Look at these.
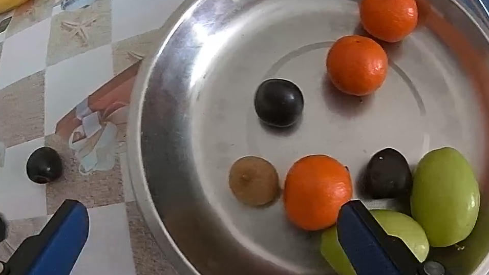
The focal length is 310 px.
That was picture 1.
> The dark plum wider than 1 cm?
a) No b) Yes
b
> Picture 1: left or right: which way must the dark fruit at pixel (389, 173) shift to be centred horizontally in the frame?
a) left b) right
a
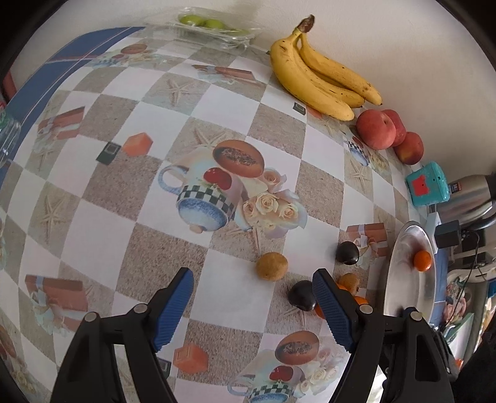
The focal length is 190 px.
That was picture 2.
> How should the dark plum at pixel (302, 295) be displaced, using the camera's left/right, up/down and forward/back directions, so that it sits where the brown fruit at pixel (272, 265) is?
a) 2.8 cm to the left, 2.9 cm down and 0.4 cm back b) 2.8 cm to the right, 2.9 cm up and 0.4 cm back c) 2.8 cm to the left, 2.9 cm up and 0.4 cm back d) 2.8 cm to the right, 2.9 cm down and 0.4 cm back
c
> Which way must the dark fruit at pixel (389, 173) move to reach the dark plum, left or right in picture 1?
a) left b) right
a
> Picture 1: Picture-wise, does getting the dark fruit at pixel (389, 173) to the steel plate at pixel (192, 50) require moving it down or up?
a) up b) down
a
